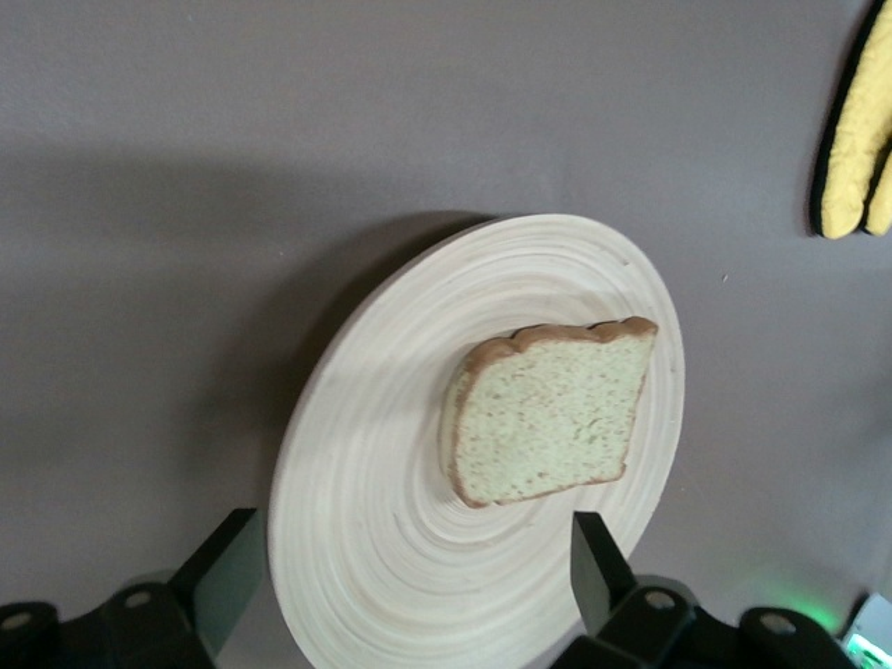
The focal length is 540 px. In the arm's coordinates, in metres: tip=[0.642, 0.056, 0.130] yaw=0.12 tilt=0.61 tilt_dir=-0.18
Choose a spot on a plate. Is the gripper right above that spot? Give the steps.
Plate: pixel (364, 530)
Where the gripper would land: (305, 431)
Error right in the image ≈ 0.032 m
Error up in the image ≈ -0.074 m
Image right, in the arm's axes = (cos(yaw), sin(yaw)) = (cos(0.12), sin(0.12)) = (0.993, 0.120)
Image up, in the arm's axes = (-sin(yaw), cos(yaw)) = (-0.120, 0.993)
Move = error right × image right + error up × image up = 0.032 × (0.993, 0.120) + (-0.074) × (-0.120, 0.993) = (0.041, -0.070) m
New position = tip + move = (0.642, 0.056) + (0.041, -0.070) = (0.683, -0.014) m
Distance to move = √(0.041² + (-0.070)²) = 0.081 m
Lined up (within 0.02 m)? 0.081 ≥ 0.02, so no
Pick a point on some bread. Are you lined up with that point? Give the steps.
Bread: pixel (547, 413)
Where the gripper would land: (305, 431)
Error right in the image ≈ 0.154 m
Error up in the image ≈ -0.030 m (as if seen from straight overhead; perspective puts the point's pixel above the landing spot)
Image right, in the arm's axes = (cos(yaw), sin(yaw)) = (cos(0.12), sin(0.12)) = (0.993, 0.120)
Image up, in the arm's axes = (-sin(yaw), cos(yaw)) = (-0.120, 0.993)
Move = error right × image right + error up × image up = 0.154 × (0.993, 0.120) + (-0.030) × (-0.120, 0.993) = (0.157, -0.011) m
New position = tip + move = (0.642, 0.056) + (0.157, -0.011) = (0.799, 0.045) m
Distance to move = √(0.157² + (-0.011)²) = 0.157 m
Lined up (within 0.02 m)? 0.157 ≥ 0.02, so no
